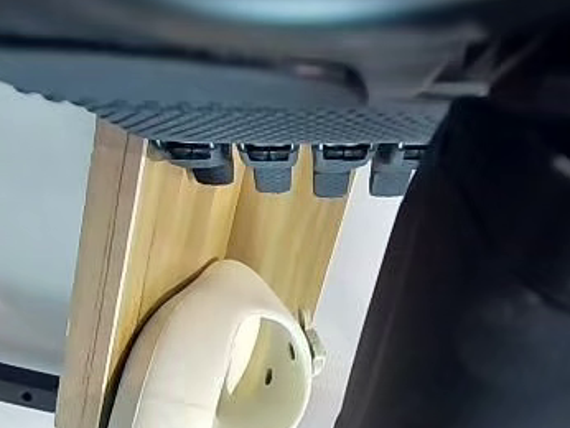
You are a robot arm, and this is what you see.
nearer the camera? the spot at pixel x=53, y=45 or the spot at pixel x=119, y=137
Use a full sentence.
Of the spot at pixel x=53, y=45 and the spot at pixel x=119, y=137, nearest the camera position is the spot at pixel x=53, y=45.

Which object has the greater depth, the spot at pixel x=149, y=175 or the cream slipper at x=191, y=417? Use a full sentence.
Checking the spot at pixel x=149, y=175 against the cream slipper at x=191, y=417, the farther from the camera turns out to be the cream slipper at x=191, y=417.

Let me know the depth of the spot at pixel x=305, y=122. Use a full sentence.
The camera depth at the spot at pixel x=305, y=122 is 73 millimeters.

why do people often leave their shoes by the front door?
it helps keep dirt from getting tracked through the house.

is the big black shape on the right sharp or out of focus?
out of focus

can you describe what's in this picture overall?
a cream, slipper-like item with a few small holes sits against a light wooden box or shelf. dark, ribbed gripper parts hang across the top, and a big blurry black shape fills the right side. the background is pale, with a bit of black bar at the lower left.

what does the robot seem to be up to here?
probably handling footwear at a wooden shelf

